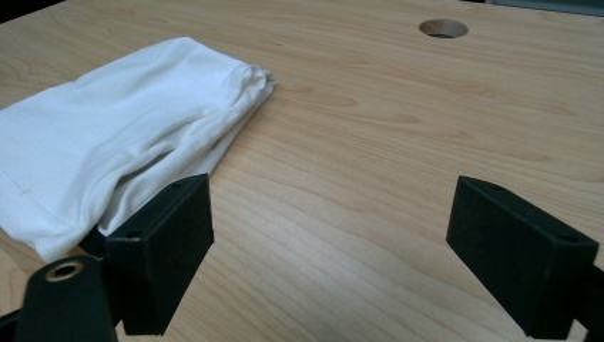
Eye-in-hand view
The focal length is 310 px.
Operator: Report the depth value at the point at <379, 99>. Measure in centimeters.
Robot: 25.2 centimeters
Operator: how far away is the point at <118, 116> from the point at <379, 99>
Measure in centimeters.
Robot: 20.1 centimeters
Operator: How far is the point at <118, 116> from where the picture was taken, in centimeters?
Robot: 22.8 centimeters
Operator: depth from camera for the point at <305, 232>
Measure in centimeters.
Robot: 17.2 centimeters
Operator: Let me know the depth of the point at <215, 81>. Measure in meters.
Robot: 0.239 meters
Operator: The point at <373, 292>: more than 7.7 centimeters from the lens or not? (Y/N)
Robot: Y
